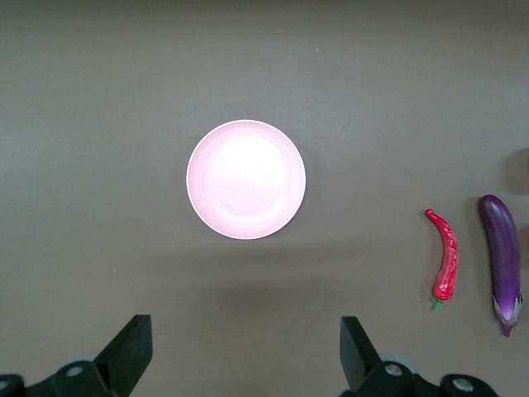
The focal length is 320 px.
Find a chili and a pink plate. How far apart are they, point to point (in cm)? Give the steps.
Chili: at (447, 257), depth ≈ 54.3 cm
Pink plate: at (245, 179), depth ≈ 54.7 cm
Gap in the image plane ≈ 37.0 cm
Depth gap = 54.7 − 54.3 = 0.4 cm
Distance = √(gap in the image plane² + depth gap²) = √(37.0² + 0.4²) = 37.0 cm
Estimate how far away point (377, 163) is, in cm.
54.8
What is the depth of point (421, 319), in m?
0.565
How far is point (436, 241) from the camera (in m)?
0.557
